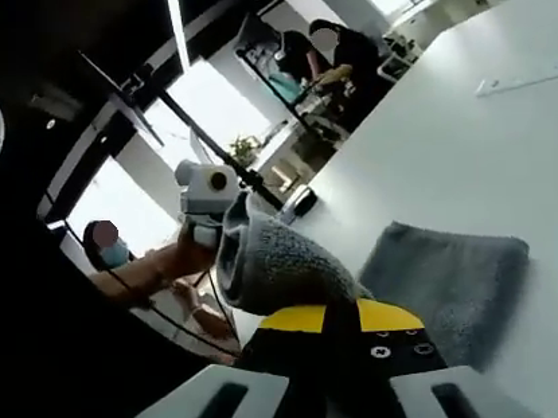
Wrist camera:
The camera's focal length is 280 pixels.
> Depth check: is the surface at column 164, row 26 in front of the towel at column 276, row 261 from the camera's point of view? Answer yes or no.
no
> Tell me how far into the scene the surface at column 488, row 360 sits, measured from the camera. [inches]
About 5.2 in.
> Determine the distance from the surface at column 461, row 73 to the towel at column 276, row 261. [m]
Around 0.603 m.
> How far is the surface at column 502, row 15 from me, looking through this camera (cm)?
Around 46.7 cm.
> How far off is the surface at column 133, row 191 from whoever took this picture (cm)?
Its depth is about 395.2 cm.
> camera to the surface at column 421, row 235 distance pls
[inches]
Roughly 10.4 in.
